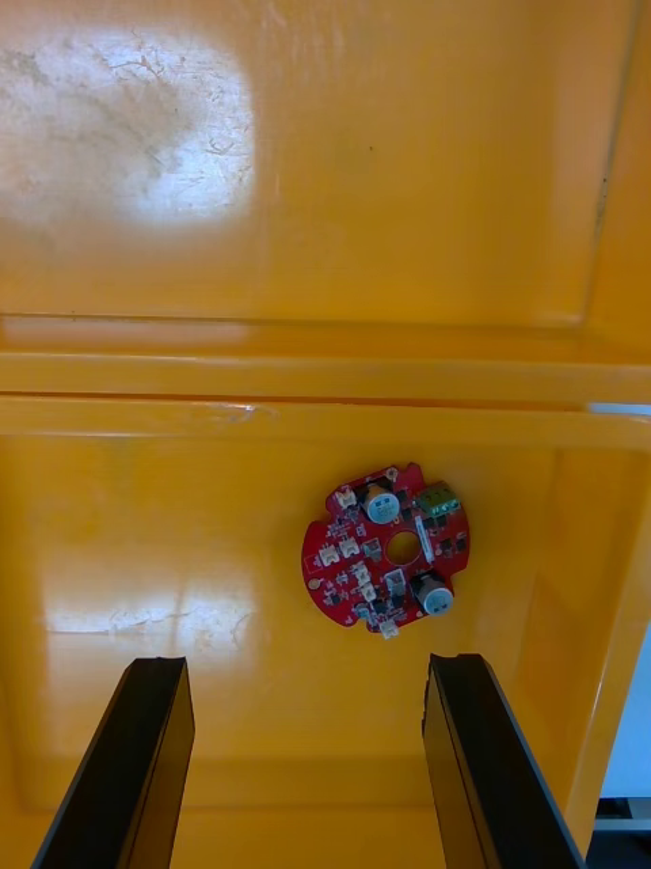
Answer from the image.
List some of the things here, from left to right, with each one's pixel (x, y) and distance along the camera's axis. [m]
yellow plastic bin: [257, 257]; 0.239 m
red circuit board: [347, 572]; 0.273 m

